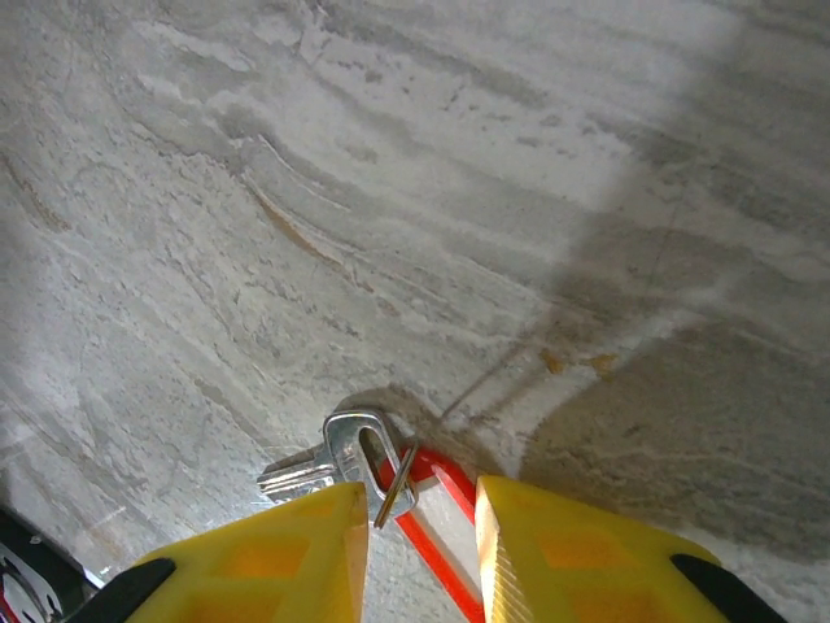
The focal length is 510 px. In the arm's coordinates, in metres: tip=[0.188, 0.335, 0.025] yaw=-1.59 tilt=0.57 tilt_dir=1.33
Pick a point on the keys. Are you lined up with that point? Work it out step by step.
Keys: at (340, 457)
Where the gripper would land: (444, 479)
Offset right in the image ≈ -0.025 m
Offset up in the image ≈ -0.002 m
Image right, in the arm's axes = (cos(yaw), sin(yaw)) = (cos(-1.59), sin(-1.59)) = (-0.019, -1.000)
Image up, in the arm's axes = (-sin(yaw), cos(yaw)) = (1.000, -0.019)
Move = offset right · image right + offset up · image up = -0.025 · (-0.019, -1.000) + (-0.002) · (1.000, -0.019) = (-0.002, 0.025) m
Goal = tip + move = (0.188, 0.335) + (-0.002, 0.025) = (0.186, 0.360) m
Distance to move = √((-0.002)² + 0.025²) = 0.025 m
Lined up (within 0.02 m)? 0.025 ≥ 0.02, so no
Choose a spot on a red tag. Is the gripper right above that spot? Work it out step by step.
Red tag: at (435, 513)
Where the gripper would land: (444, 479)
Offset right in the image ≈ -0.003 m
Offset up in the image ≈ -0.010 m
Image right, in the arm's axes = (cos(yaw), sin(yaw)) = (cos(-1.59), sin(-1.59)) = (-0.019, -1.000)
Image up, in the arm's axes = (-sin(yaw), cos(yaw)) = (1.000, -0.019)
Move = offset right · image right + offset up · image up = -0.003 · (-0.019, -1.000) + (-0.010) · (1.000, -0.019) = (-0.010, 0.003) m
Goal = tip + move = (0.188, 0.335) + (-0.010, 0.003) = (0.178, 0.338) m
Distance to move = √((-0.010)² + 0.003²) = 0.010 m
Lined up (within 0.02 m)? 0.010 < 0.02, so yes
